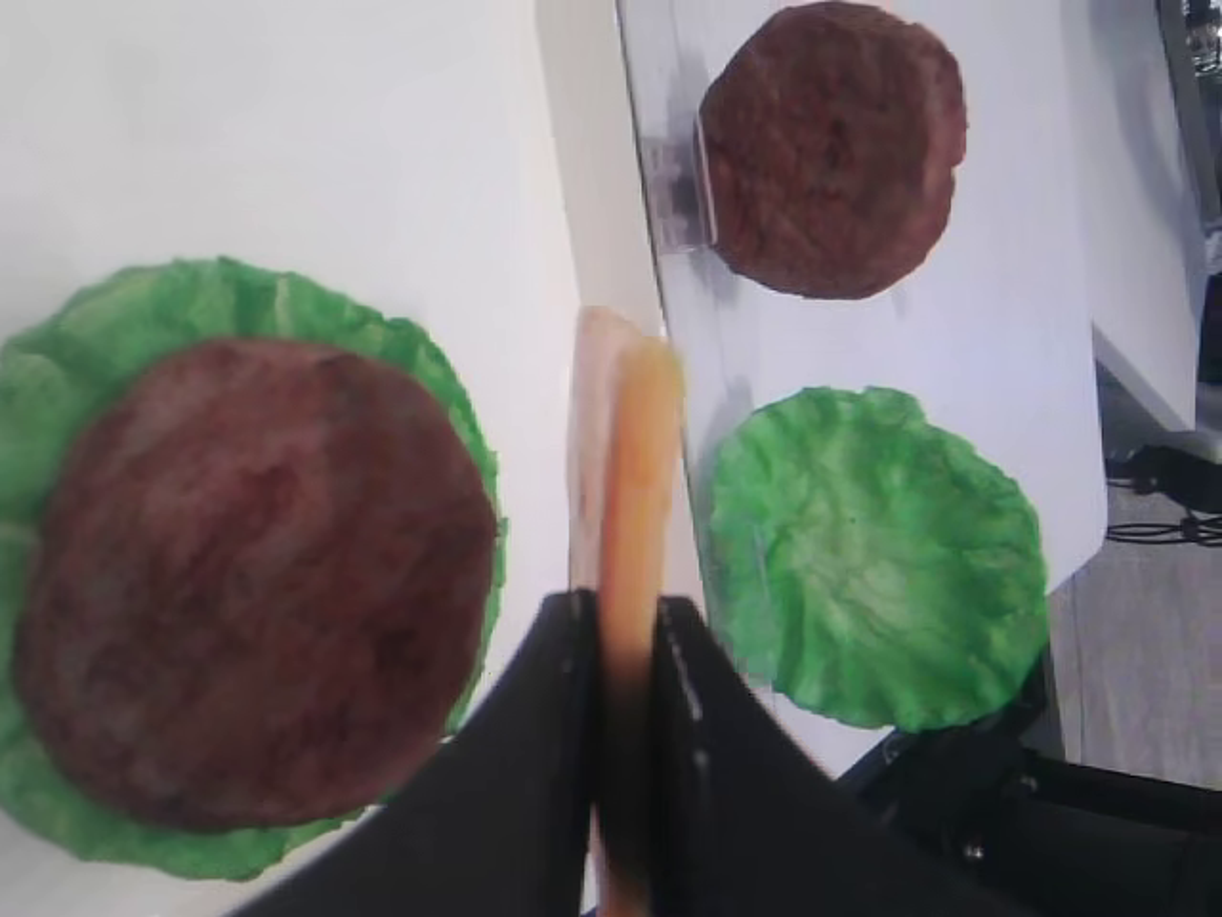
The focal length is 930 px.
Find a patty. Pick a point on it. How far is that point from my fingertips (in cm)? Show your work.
Where the fingertips would meet: at (621, 633), depth ~ 12.1 cm
Patty: at (251, 575), depth ~ 16.9 cm
Ahead = object depth - fingertip depth = 16.9 - 12.1 = 4.8 cm
Right of the fingertips ~ -6.6 cm
Down from the fingertips ~ 0.1 cm
Distance = sqrt(ahead**2 + right**2 + down**2) = sqrt(4.8**2 + (-6.6)**2 + 0.1**2) = 8.2 cm
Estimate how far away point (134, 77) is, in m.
0.198
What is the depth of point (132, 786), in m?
0.154
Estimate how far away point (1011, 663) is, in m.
0.287
